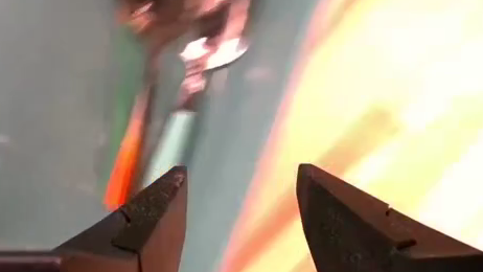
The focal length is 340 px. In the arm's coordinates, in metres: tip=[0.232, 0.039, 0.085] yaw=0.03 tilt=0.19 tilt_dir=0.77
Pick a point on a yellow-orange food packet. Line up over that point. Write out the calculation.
Yellow-orange food packet: at (398, 85)
Going straight down, the gripper lands at: (206, 113)
Error right in the picture: about 0.129 m
Error up in the picture: about 0.014 m
Picture right, in the arm's axes = (cos(yaw), sin(yaw)) = (cos(0.03), sin(0.03)) = (1.000, 0.030)
Picture up, in the arm's axes = (-sin(yaw), cos(yaw)) = (-0.030, 1.000)
Move = error right * picture right + error up * picture up = 0.129 * (1.000, 0.030) + 0.014 * (-0.030, 1.000) = (0.129, 0.018) m
Goal = tip + move = (0.232, 0.039) + (0.129, 0.018) = (0.361, 0.057) m
Length of the move = sqrt(0.129^2 + 0.018^2) = 0.130 m
Already lined up (within 0.02 m)? 0.130 >= 0.02, so no
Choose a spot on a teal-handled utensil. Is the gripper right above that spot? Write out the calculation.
Teal-handled utensil: at (179, 132)
Going straight down, the gripper lands at: (206, 113)
Error right in the picture: about -0.017 m
Error up in the picture: about -0.011 m
Picture right, in the arm's axes = (cos(yaw), sin(yaw)) = (cos(0.03), sin(0.03)) = (1.000, 0.030)
Picture up, in the arm's axes = (-sin(yaw), cos(yaw)) = (-0.030, 1.000)
Move = error right * picture right + error up * picture up = -0.017 * (1.000, 0.030) + (-0.011) * (-0.030, 1.000) = (-0.017, -0.012) m
Goal = tip + move = (0.232, 0.039) + (-0.017, -0.012) = (0.215, 0.027) m
Length of the move = sqrt((-0.017)^2 + (-0.012)^2) = 0.021 m
Lined up (within 0.02 m)? 0.021 >= 0.02, so no
